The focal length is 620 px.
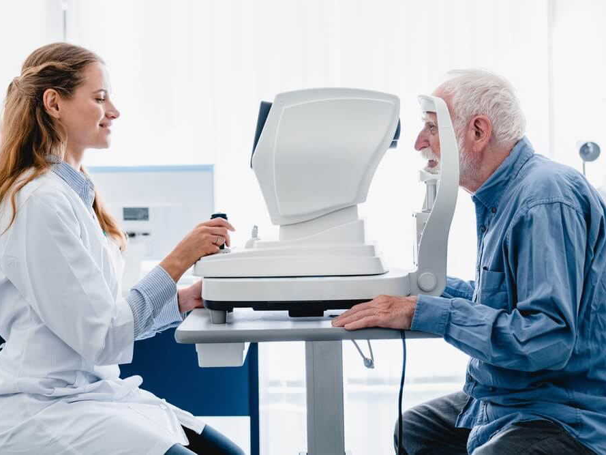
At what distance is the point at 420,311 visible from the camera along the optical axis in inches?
42.9

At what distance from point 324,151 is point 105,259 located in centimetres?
51

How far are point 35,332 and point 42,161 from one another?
0.34 metres

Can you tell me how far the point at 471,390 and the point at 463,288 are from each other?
250mm

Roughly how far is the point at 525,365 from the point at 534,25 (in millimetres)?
2411

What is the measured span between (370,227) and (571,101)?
3.84 ft

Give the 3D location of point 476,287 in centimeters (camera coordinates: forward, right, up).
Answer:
(132, 37, -13)

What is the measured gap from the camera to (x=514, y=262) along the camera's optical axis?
113cm

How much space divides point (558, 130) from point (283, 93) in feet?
7.65

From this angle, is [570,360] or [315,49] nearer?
[570,360]

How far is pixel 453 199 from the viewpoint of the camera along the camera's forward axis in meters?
1.14

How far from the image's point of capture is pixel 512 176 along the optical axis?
4.09 feet

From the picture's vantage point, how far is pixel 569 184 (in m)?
1.13

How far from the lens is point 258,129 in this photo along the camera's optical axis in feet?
3.83

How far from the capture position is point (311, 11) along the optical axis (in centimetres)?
299

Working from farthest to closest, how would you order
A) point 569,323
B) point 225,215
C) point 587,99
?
point 587,99 → point 225,215 → point 569,323

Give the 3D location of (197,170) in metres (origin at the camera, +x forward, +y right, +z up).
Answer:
(2.31, -0.39, 0.21)

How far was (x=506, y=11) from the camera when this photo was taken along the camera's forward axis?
2.99 metres

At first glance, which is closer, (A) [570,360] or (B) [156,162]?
(A) [570,360]

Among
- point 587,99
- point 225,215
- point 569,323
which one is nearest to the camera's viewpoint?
point 569,323

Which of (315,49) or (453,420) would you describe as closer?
(453,420)

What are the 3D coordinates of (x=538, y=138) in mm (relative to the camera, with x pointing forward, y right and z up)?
(3022, 1150, 436)

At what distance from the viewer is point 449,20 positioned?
2986mm
